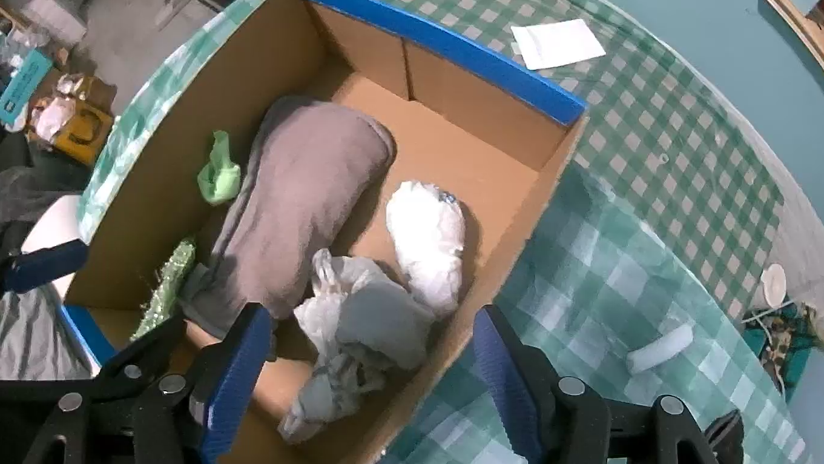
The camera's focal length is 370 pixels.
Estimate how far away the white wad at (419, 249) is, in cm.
24.8
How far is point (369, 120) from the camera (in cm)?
29.5
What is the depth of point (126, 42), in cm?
143.0
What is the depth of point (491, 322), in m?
0.10
